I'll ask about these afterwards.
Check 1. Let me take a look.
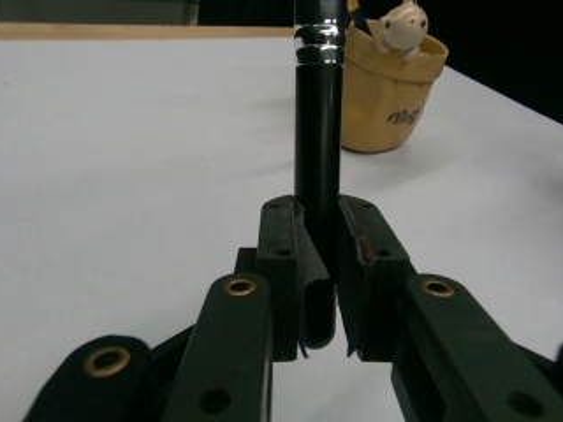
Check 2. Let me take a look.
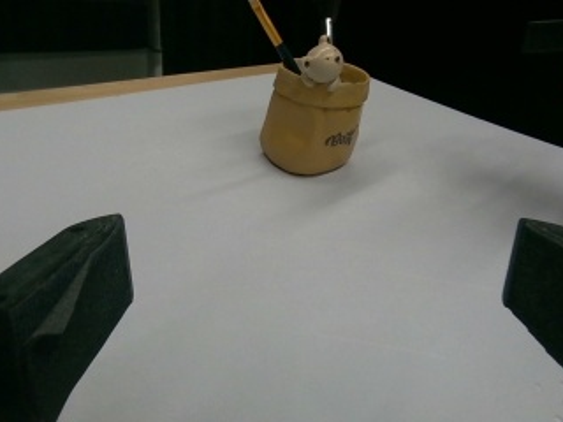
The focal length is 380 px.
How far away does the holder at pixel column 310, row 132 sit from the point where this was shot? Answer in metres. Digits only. 0.297
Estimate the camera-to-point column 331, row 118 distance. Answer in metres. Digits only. 0.294
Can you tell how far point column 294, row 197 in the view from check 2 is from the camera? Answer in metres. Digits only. 0.294
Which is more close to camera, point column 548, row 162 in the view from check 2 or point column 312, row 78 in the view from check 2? point column 312, row 78 in the view from check 2
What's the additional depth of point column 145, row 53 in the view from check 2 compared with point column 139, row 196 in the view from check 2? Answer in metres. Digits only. 1.403
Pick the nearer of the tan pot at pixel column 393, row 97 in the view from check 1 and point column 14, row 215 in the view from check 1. point column 14, row 215 in the view from check 1
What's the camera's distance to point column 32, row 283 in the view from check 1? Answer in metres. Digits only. 0.149
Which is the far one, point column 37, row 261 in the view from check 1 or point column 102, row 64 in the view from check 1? point column 102, row 64 in the view from check 1
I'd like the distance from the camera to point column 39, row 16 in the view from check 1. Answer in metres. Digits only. 1.380
